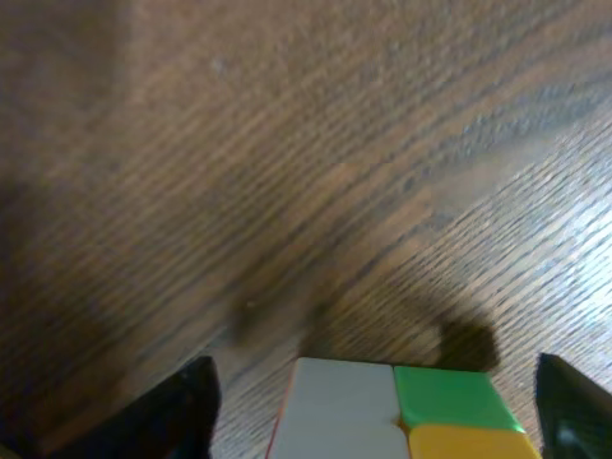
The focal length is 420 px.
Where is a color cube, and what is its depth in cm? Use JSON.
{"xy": [360, 406], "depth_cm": 8.7}
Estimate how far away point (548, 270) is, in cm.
10.6
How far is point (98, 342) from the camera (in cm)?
10.6
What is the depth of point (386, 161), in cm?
10.1
